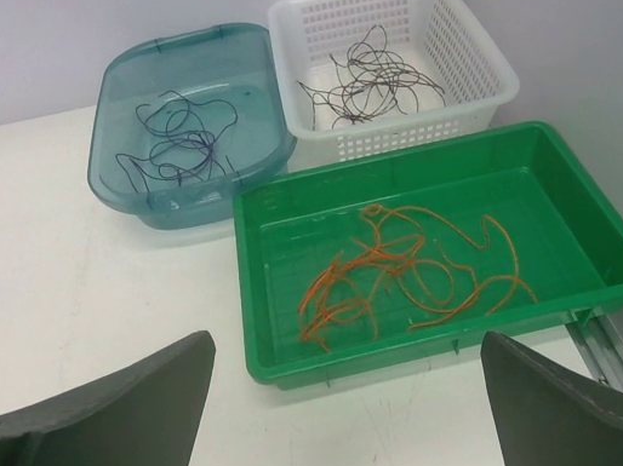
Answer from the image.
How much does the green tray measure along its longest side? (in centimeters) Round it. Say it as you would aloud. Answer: Thirty-seven centimetres.
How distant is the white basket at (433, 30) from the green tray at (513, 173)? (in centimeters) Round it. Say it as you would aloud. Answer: Twenty-nine centimetres.
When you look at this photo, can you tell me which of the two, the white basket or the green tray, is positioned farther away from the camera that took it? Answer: The white basket.
